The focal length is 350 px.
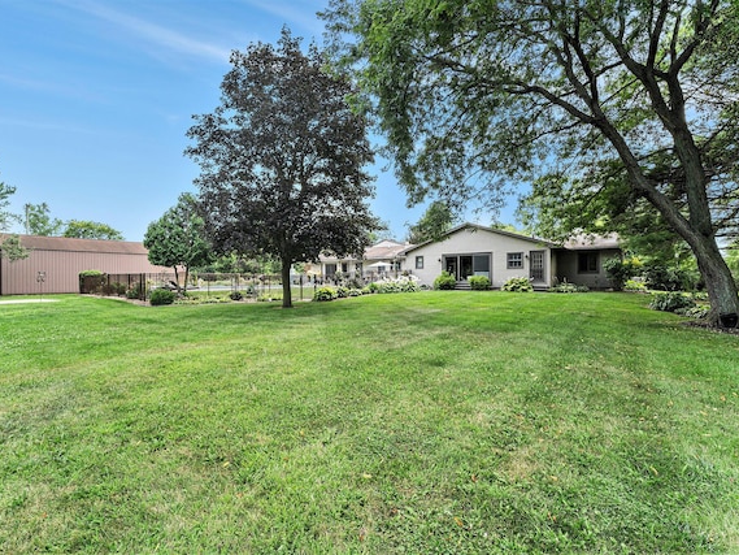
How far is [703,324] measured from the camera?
8.51 metres

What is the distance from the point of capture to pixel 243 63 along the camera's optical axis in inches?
450

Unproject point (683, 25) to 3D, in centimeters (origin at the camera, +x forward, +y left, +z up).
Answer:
(842, -749, 601)

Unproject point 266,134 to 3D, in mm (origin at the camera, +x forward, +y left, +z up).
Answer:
(10882, 3212, 4461)

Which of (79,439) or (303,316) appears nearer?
(79,439)

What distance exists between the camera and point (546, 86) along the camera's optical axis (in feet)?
32.5

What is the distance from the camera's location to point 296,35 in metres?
11.8

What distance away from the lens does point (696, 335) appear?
726 centimetres

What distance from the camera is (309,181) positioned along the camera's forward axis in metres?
11.7

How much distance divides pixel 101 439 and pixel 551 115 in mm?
12157

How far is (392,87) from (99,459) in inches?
270

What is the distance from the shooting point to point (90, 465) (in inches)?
102

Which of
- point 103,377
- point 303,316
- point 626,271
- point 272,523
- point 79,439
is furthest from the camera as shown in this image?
point 626,271

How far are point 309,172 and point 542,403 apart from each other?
10.2 meters

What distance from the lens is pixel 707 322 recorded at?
840cm

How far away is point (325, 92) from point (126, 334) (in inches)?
344

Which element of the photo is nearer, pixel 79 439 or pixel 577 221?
pixel 79 439

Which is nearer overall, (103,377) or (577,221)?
(103,377)

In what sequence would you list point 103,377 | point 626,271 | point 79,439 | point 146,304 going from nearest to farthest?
point 79,439 < point 103,377 < point 146,304 < point 626,271

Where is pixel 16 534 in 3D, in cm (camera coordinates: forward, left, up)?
(191, 195, -142)

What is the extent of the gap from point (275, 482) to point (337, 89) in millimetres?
11436

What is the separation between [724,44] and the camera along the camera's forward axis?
674 cm

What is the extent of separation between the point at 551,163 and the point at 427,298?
7.08 meters
